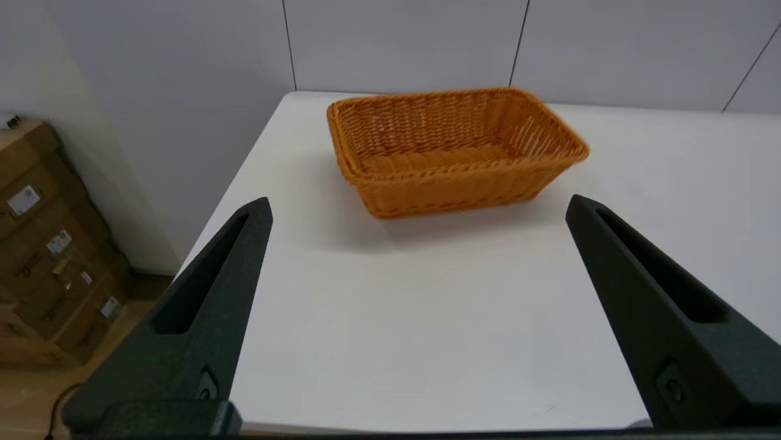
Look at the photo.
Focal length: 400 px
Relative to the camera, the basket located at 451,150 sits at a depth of 0.609 metres.
